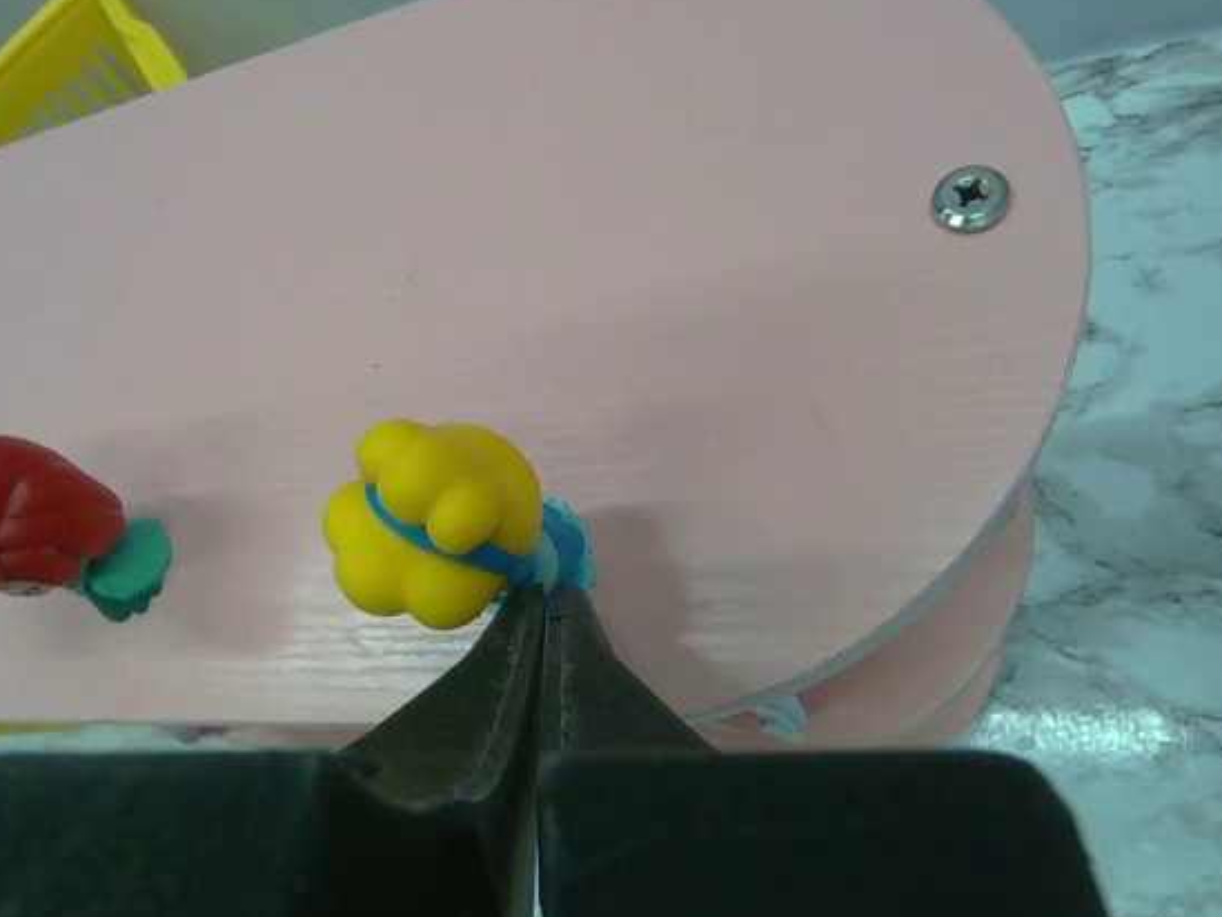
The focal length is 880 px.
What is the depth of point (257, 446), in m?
0.201
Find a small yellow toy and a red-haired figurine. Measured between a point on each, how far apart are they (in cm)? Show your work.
Small yellow toy: pixel (448, 521), depth ≈ 11.3 cm
Red-haired figurine: pixel (7, 517), depth ≈ 16.5 cm
Gap in the image plane ≈ 9.3 cm
Depth gap = 16.5 − 11.3 = 5.2 cm
Distance = √(gap in the image plane² + depth gap²) = √(9.3² + 5.2²) = 10.7 cm
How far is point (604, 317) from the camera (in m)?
0.174
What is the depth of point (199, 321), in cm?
22.0
